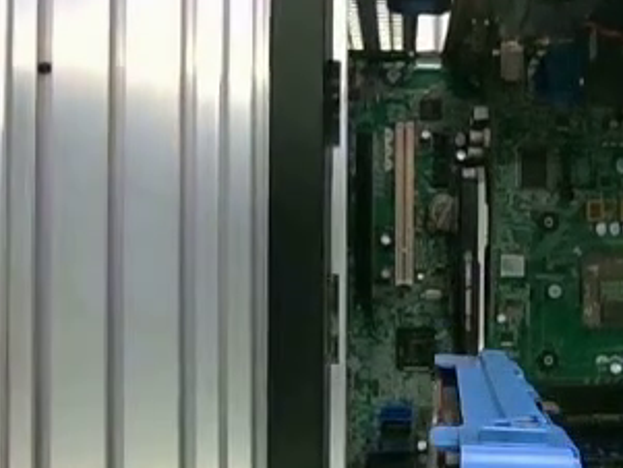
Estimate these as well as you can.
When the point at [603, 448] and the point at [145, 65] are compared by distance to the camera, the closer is the point at [603, 448].
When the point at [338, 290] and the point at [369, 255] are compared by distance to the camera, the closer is the point at [338, 290].
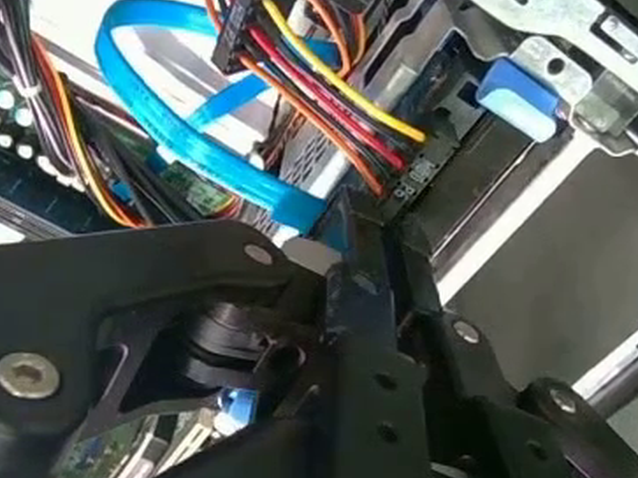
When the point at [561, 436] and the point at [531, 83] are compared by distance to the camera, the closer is the point at [561, 436].
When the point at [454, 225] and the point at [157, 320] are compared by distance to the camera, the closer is the point at [157, 320].
